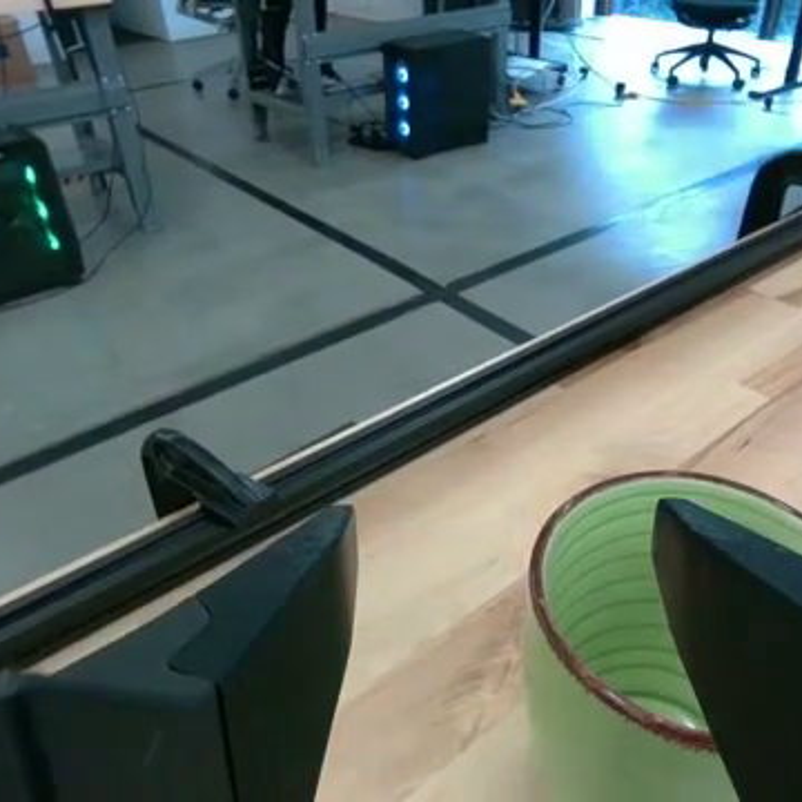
What's the along-axis gap between the gripper tips and the green mug at 622,745 (cm)? A rough figure will do. Tell me briefly. Answer: Around 4 cm to go.
If the gripper were to line up with the green mug at 622,745, would it shift left or right? Tell me briefly. Answer: Hmm, right.
In the wrist cam, what up/down offset separates the end effector's pointing axis from the green mug at 622,745 (cm)? A rough figure will do. Answer in a sentence. Answer: Shift 8 cm down to line up.
